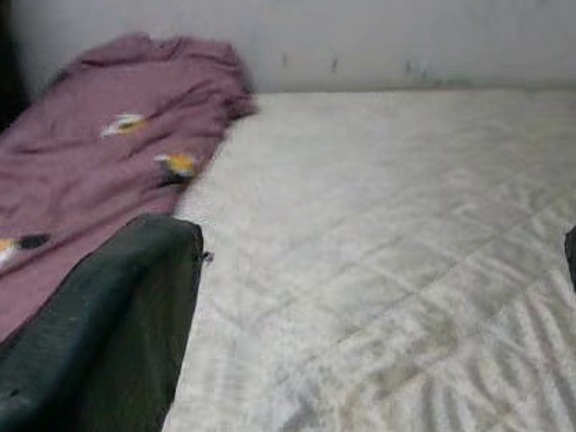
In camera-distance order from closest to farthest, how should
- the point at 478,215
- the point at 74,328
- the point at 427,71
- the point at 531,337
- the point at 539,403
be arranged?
the point at 74,328
the point at 539,403
the point at 531,337
the point at 478,215
the point at 427,71

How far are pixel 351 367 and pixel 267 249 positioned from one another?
25.1 centimetres

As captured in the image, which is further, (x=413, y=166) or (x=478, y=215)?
(x=413, y=166)

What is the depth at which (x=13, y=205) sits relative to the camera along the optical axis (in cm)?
92.2

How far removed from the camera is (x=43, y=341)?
6.5 centimetres

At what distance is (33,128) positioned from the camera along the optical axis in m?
1.150

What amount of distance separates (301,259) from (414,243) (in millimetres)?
162

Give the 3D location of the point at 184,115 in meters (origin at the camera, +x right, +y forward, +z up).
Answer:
(-0.204, 1.160, 0.203)

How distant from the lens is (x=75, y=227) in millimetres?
855

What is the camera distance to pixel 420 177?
948mm

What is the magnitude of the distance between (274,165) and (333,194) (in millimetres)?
157

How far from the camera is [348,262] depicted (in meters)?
0.762

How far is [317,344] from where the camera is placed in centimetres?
63.6

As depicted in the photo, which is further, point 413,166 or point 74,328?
point 413,166

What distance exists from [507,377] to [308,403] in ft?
0.674

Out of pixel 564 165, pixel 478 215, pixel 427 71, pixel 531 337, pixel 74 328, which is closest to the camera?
pixel 74 328

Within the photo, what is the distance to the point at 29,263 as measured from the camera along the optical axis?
2.620 ft

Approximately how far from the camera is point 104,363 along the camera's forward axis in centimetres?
6.7

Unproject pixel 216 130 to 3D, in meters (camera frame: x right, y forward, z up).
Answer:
(-0.138, 1.137, 0.169)

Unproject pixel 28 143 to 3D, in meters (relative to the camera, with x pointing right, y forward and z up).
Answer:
(-0.481, 1.108, 0.137)

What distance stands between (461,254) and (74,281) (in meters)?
0.728

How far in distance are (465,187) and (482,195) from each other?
35 mm
